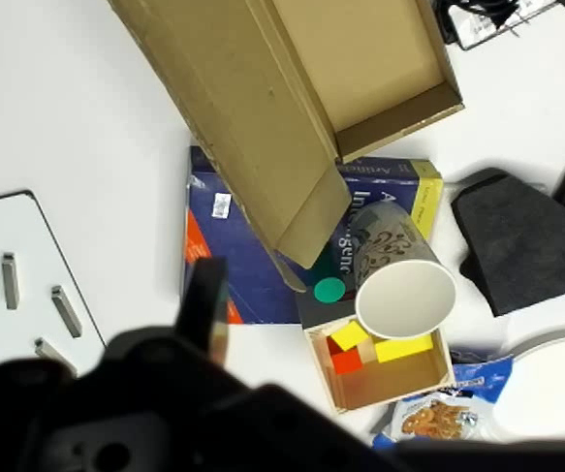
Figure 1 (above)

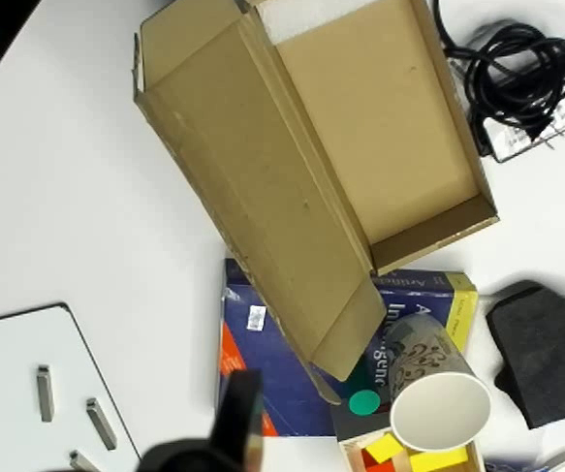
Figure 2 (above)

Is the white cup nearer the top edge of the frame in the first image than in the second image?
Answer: Yes
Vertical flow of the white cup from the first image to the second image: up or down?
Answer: Down
